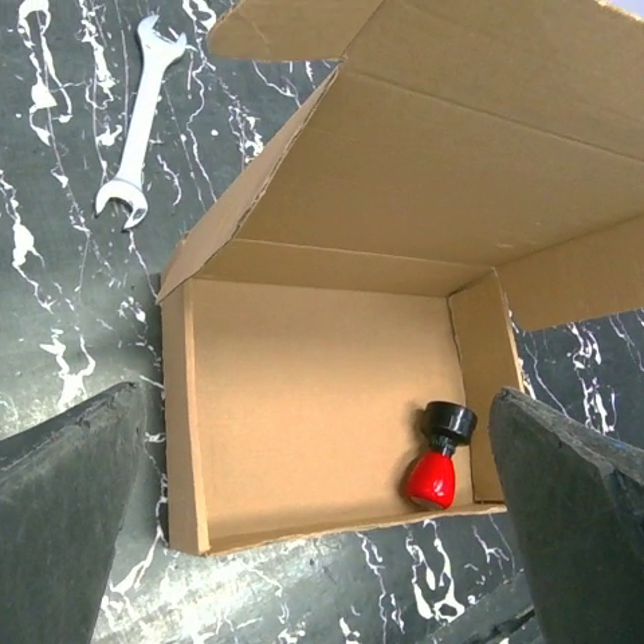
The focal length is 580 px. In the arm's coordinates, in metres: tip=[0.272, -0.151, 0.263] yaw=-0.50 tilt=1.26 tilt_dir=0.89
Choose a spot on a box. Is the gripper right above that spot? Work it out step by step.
Box: at (495, 175)
Going straight down, the gripper lands at: (123, 475)
Gap right in the image ≈ 0.123 m
Gap up in the image ≈ 0.133 m
Image right, in the arm's axes = (cos(yaw), sin(yaw)) = (cos(-0.50), sin(-0.50)) = (0.878, -0.479)
Image up, in the arm's axes = (-sin(yaw), cos(yaw)) = (0.479, 0.878)
Move = gap right × image right + gap up × image up = 0.123 × (0.878, -0.479) + 0.133 × (0.479, 0.878) = (0.172, 0.058) m
Goal = tip + move = (0.272, -0.151) + (0.172, 0.058) = (0.444, -0.093) m
Distance to move = √(0.172² + 0.058²) = 0.182 m
Lined up (within 0.02 m)? 0.182 ≥ 0.02, so no
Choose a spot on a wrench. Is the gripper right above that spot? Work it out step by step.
Wrench: at (163, 52)
Going straight down, the gripper lands at: (123, 475)
Gap right in the image ≈ -0.009 m, after correcting for the viewing angle (in raw pixels, the point is right of the landing spot)
Gap up in the image ≈ 0.314 m
Image right, in the arm's axes = (cos(yaw), sin(yaw)) = (cos(-0.50), sin(-0.50)) = (0.878, -0.479)
Image up, in the arm's axes = (-sin(yaw), cos(yaw)) = (0.479, 0.878)
Move = gap right × image right + gap up × image up = -0.009 × (0.878, -0.479) + 0.314 × (0.479, 0.878) = (0.143, 0.280) m
Goal = tip + move = (0.272, -0.151) + (0.143, 0.280) = (0.415, 0.129) m
Distance to move = √(0.143² + 0.280²) = 0.314 m
Lined up (within 0.02 m)? 0.314 ≥ 0.02, so no
